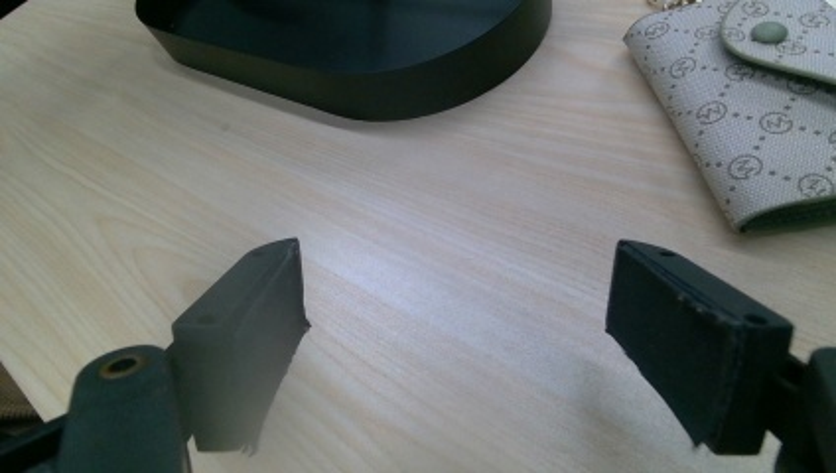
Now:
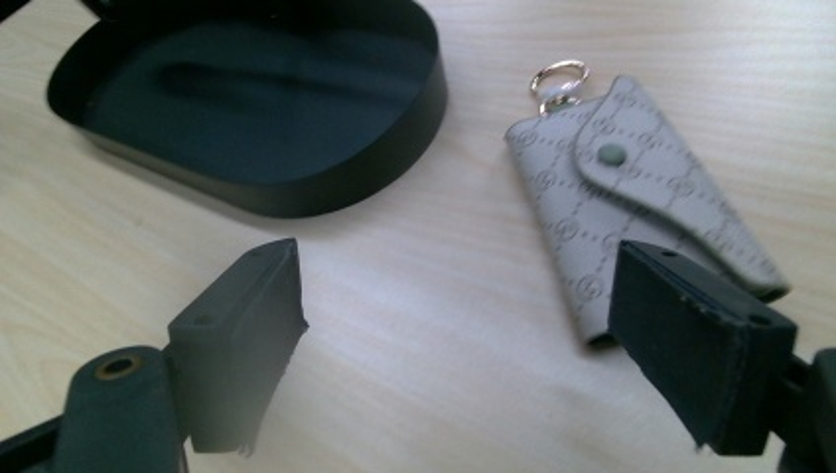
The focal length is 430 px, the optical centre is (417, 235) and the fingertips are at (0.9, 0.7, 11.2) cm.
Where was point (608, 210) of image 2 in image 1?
[764, 91]
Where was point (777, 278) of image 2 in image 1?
out of view
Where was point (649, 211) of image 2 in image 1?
[819, 88]
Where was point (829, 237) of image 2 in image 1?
out of view
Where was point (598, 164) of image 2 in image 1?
[752, 43]
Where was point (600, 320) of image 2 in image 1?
[761, 198]
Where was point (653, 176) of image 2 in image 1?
[823, 52]
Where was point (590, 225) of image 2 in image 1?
[742, 106]
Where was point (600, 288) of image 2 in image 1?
[760, 165]
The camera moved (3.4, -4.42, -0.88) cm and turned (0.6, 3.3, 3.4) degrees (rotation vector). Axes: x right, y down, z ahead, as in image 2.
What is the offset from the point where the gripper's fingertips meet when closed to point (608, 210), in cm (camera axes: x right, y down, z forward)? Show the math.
In image 1: (764, 91)
Lens distortion: small
Without the rotation = (764, 91) rotated by (-0.6, -3.3, -3.4) degrees = (715, 83)
Shift in y = 83 − 210 = -127 px
Pixels from centre = 83 − 235 = -152 px
Depth = (focal length × move down − pixels from centre × move ahead) ÷ shift = (430 × (-4.42) − (-152) × (-0.88)) ÷ (-127) = (-1900.6 − 133.76) ÷ (-127) = -2034.36 ÷ (-127) = 16.0 cm
Right of the camera = (x − centre x) × depth ÷ focal length = (608 − 417) × 16.0 ÷ 430 = 7.1 cm
Down from the camera = (y − centre y) × depth ÷ focal length = (210 − 235) × 16.0 ÷ 430 = -0.9 cm
Offset = (right, down, depth) − fingertips = (7.1, -0.9, 16.0) − (0.9, 0.7, 11.2) = (6.2, -1.6, 4.8) cm
Between the fingers? no
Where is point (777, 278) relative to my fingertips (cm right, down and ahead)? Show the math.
In image 1: out of view, so can't triangulate
Estimated depth ≈ 13.1 cm
Right of the camera = (x − centre x) × depth ÷ focal length = (777 − 417) × 13.1 ÷ 430 = 11.0 cm
Down from the camera = (y − centre y) × depth ÷ focal length = (278 − 235) × 13.1 ÷ 430 = 1.3 cm
Offset = (right, down, depth) − fingertips = (11.0, 1.3, 13.1) − (0.9, 0.7, 11.2) = (10.1, 0.6, 1.9) cm
Between the fingers? no
